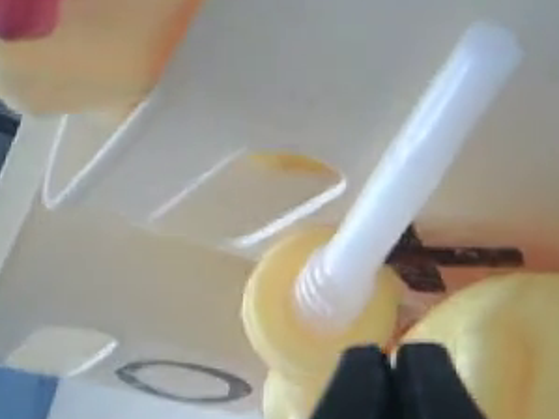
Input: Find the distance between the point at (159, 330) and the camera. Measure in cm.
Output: 34.9
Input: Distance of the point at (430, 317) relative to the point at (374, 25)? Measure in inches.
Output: 2.8
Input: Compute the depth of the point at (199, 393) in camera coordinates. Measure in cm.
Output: 41.7
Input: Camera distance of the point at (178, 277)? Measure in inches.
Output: 13.2
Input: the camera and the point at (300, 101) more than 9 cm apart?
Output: Yes.
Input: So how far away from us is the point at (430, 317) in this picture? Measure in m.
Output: 0.208
